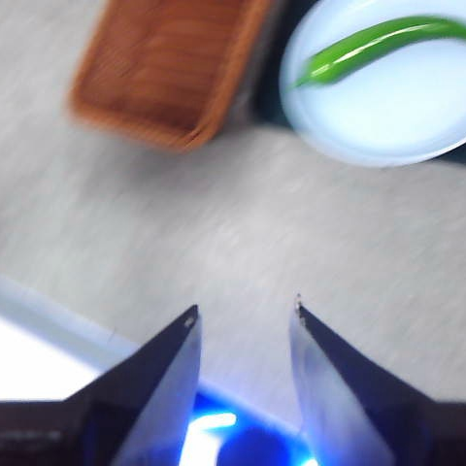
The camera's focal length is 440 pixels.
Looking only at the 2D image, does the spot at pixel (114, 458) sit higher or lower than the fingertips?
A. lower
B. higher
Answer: A
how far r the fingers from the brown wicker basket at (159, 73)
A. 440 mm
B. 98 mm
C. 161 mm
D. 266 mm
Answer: A
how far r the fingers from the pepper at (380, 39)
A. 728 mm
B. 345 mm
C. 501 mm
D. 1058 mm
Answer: B
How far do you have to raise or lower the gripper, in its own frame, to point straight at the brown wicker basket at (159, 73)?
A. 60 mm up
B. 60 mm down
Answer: A
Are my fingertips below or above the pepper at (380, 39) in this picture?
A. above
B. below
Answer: B
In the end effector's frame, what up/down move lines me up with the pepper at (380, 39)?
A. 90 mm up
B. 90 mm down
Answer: A
